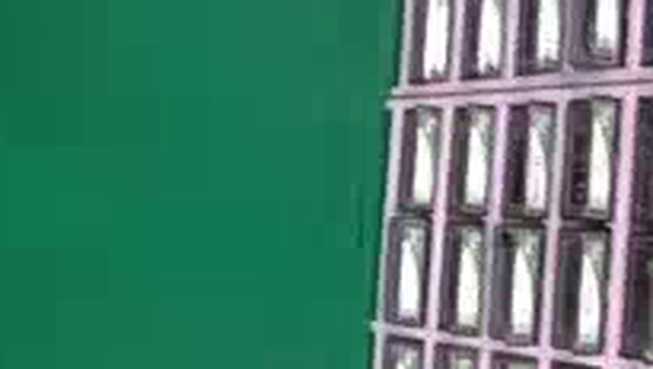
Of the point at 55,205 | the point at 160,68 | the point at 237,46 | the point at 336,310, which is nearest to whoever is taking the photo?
the point at 55,205

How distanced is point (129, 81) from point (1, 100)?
63 millimetres

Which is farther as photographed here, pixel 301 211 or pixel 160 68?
pixel 301 211

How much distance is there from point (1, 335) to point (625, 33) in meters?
0.373

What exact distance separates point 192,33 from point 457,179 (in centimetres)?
18.9

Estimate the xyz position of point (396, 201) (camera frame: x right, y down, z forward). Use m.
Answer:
(0.051, 0.013, 0.489)

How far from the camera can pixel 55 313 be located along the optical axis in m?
0.365

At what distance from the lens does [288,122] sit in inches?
17.86

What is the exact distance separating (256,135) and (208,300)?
105mm

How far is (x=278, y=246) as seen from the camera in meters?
0.448

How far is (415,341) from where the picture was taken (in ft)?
1.524

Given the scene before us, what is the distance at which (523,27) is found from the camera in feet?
1.468

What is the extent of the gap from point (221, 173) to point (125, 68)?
7.8 cm

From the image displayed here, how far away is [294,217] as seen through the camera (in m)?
0.455

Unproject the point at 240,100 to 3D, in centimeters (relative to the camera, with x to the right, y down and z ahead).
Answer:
(-5.0, -5.0, 43.3)

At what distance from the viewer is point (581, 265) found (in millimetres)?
390

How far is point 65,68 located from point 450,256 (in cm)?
25.3

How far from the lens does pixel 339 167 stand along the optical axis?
47.7 cm

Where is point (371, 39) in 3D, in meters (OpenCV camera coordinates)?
(0.033, -0.102, 0.495)

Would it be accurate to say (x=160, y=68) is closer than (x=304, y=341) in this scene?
Yes

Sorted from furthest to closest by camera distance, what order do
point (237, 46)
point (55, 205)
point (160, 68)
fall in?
point (237, 46) → point (160, 68) → point (55, 205)

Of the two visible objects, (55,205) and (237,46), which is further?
(237,46)

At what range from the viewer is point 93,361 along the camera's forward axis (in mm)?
376
